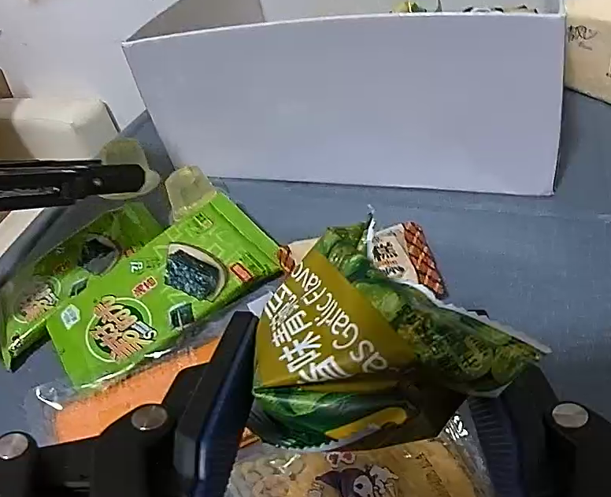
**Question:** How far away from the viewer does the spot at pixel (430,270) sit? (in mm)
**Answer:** 250

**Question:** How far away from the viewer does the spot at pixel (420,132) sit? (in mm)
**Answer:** 271

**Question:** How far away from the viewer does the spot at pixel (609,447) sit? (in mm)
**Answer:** 63

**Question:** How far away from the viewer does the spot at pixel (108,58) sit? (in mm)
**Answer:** 782

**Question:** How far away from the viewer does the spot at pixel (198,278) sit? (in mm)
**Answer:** 275

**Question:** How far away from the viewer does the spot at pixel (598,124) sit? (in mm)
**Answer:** 307

